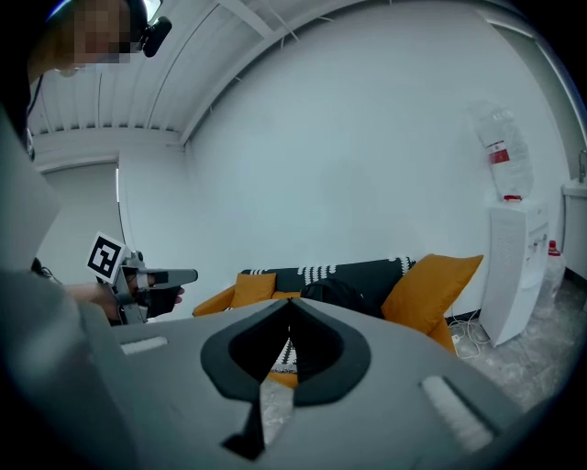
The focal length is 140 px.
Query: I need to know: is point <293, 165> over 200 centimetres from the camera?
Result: No.
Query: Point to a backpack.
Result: <337, 291>
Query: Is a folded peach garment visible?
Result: No.
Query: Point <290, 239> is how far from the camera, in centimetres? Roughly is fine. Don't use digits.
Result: One hundred twelve centimetres.
